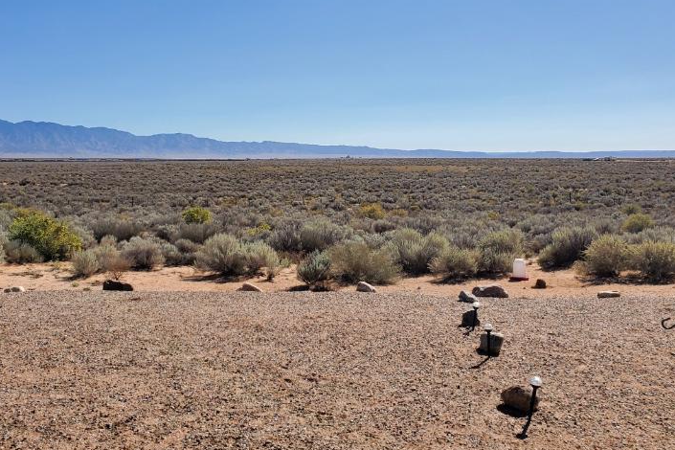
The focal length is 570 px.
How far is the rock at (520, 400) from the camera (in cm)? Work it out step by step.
Edge pixels: (499, 400), (540, 400)
Actual size ≈ 33.8 cm
Size in the image = 540 − 499 = 41 px
Distance = focal length × actual size ÷ size in the image = 570 × 33.8 ÷ 41 = 469.9 cm
